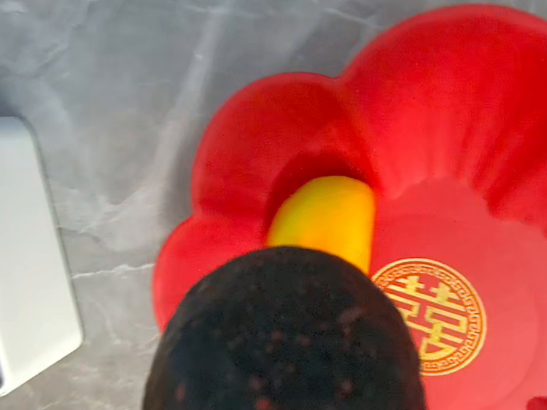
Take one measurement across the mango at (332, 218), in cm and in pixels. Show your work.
Real size ≈ 4.3 cm
Opposite edges: (282, 204), (373, 230)
Size in pixels = √((373 − 282)² + (230 − 204)²) = 95 px
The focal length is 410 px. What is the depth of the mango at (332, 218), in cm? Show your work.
Depth = focal length × real size / size in pixels = 410 × 4.3 / 95 = 18.6 cm
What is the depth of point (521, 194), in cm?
16.9
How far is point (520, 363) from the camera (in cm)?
19.1
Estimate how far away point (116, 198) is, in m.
0.280
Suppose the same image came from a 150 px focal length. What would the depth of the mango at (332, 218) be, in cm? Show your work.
Depth = focal length × real size / size in pixels = 150 × 4.3 / 95 = 6.8 cm
